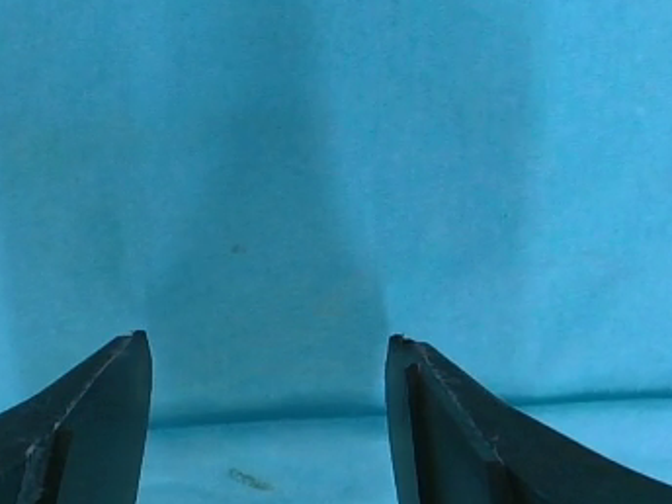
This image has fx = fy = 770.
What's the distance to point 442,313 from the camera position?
~0.168 m.

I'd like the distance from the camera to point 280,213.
~0.158 m.

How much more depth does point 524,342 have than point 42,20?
~0.031 m.

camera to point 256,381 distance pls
~0.167 m.

